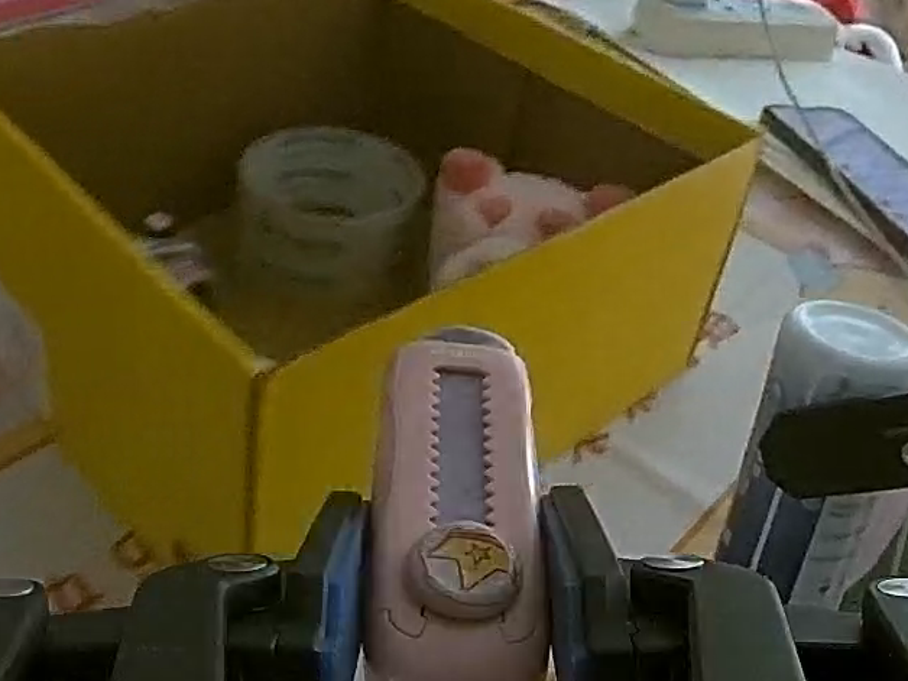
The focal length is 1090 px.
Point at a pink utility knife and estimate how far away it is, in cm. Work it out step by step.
Position in the image: (457, 623)
Edge pixels: (370, 529), (538, 529)
Apparent size = 538 - 370 = 168 px
Actual size: about 1.9 cm
Distance = focal length * actual size / apparent size = 1090 * 1.9 / 168 = 12.3 cm
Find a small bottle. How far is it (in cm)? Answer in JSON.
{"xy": [834, 350], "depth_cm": 20.9}
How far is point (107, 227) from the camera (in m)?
0.286
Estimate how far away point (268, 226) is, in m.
0.448
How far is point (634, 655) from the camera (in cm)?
9.3
